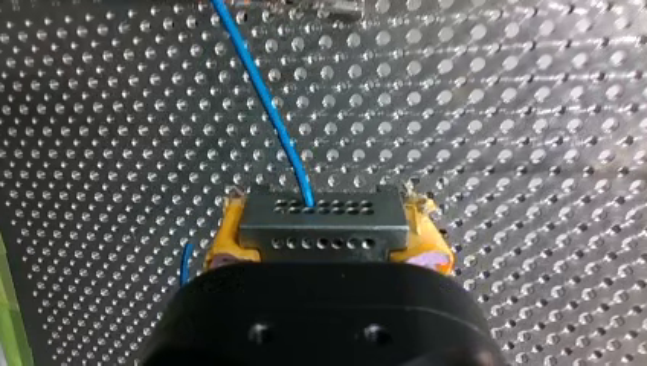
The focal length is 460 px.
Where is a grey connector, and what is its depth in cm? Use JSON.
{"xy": [305, 237], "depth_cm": 11.6}
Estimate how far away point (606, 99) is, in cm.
28.8
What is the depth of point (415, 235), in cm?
12.1
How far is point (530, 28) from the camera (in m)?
0.286
